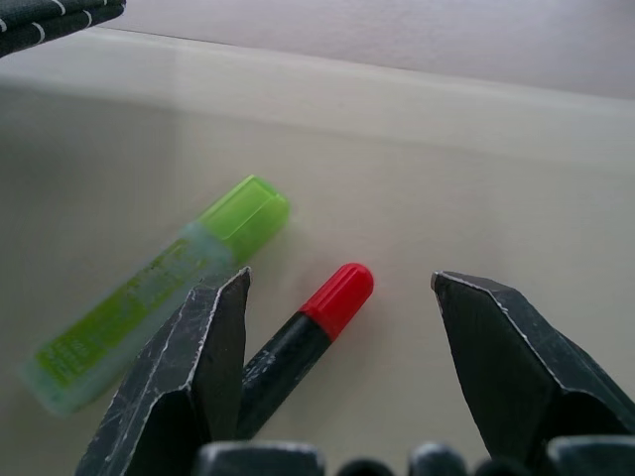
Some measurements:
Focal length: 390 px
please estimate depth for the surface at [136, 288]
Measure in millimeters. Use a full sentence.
Along the camera's viewing axis, the surface at [136, 288] is 147 mm out.
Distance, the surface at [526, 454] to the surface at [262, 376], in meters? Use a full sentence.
Measured in 3D, the distance from the surface at [526, 454] to the surface at [262, 376] is 0.088 m.
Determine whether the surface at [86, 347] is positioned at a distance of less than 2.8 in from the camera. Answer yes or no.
No
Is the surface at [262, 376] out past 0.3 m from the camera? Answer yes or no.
No
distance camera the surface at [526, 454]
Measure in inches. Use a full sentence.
Looking through the camera, the surface at [526, 454] is about 2.5 in away.
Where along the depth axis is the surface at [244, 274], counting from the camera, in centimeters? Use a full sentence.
From the lens, the surface at [244, 274] is about 9.6 cm away.
